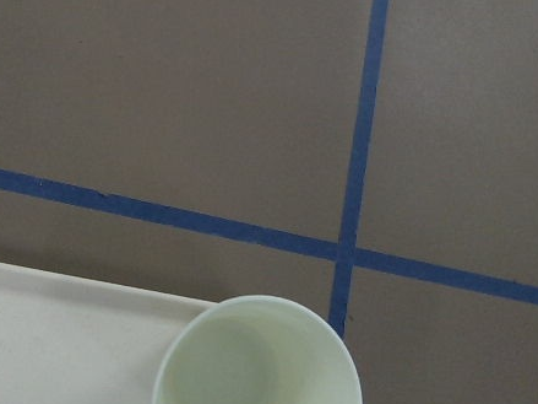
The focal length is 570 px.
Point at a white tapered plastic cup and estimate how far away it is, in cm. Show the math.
Pixel: (256, 400)
Opposite edges: (155, 388), (359, 388)
Size in the image = 359 - 155 = 204 px
True size ~ 9.0 cm
Depth = focal length * true size / size in the image = 570 * 9.0 / 204 = 25.1 cm
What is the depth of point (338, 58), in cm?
29.7
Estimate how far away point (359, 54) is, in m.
0.299
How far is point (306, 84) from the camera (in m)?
0.292
